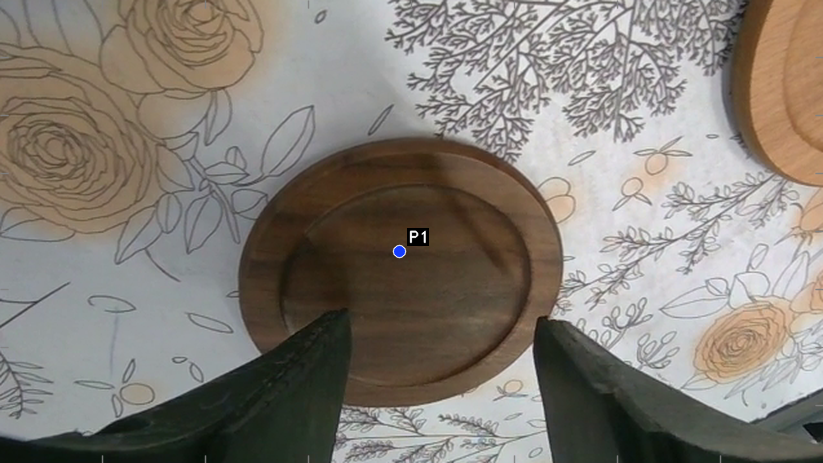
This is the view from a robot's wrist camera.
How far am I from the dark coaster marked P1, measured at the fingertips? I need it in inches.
1 inch.
